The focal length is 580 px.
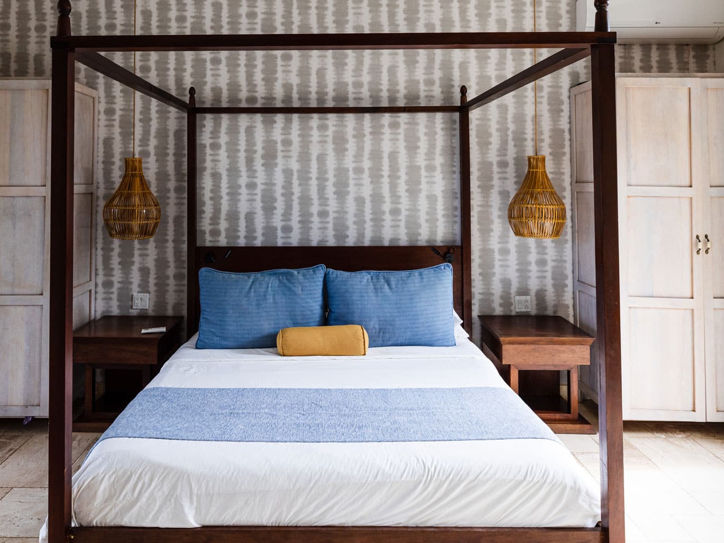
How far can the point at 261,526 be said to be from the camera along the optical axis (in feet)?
5.35

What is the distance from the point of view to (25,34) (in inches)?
136

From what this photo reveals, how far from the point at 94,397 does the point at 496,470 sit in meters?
2.61

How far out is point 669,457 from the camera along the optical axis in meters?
2.93

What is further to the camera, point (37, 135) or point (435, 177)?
point (435, 177)

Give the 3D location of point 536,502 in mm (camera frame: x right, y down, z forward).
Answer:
(490, 650, 1676)

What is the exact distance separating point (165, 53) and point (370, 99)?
1.28 meters

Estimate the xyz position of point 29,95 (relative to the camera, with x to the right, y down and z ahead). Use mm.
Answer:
(-1782, -942, 3024)

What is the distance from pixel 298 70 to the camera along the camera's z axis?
138 inches

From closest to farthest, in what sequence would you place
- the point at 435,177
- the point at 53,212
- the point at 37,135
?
the point at 53,212 < the point at 37,135 < the point at 435,177

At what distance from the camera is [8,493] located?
94.9 inches

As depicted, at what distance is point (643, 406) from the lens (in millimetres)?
3187

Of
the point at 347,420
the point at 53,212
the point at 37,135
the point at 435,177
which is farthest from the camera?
the point at 435,177

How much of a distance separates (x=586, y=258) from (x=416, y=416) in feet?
6.21

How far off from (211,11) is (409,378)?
2.53m

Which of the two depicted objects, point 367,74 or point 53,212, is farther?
point 367,74

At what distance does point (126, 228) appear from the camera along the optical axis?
323 cm

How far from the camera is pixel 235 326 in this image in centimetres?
293

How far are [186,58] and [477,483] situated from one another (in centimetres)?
296

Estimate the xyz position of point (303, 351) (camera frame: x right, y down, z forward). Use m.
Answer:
(-0.28, 0.38, 2.77)

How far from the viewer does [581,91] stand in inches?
135

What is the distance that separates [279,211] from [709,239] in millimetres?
2369

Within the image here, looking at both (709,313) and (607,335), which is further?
(709,313)
